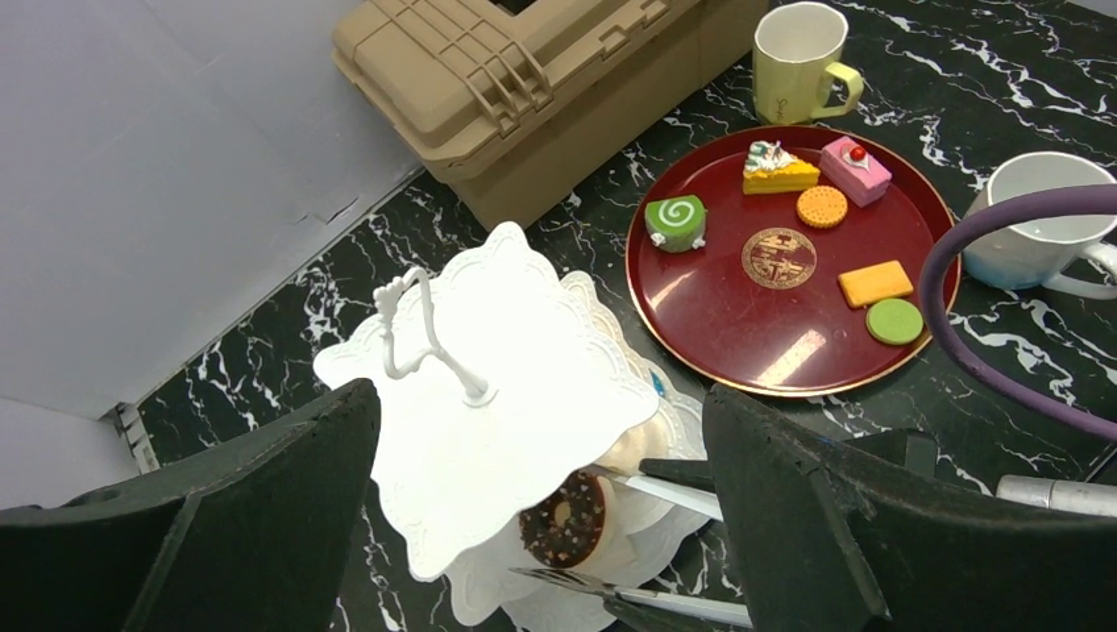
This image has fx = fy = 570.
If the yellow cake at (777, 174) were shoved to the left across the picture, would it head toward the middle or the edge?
The middle.

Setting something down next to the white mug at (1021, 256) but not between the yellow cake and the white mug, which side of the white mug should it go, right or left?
Right.

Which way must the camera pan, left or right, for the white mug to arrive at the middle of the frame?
Right.

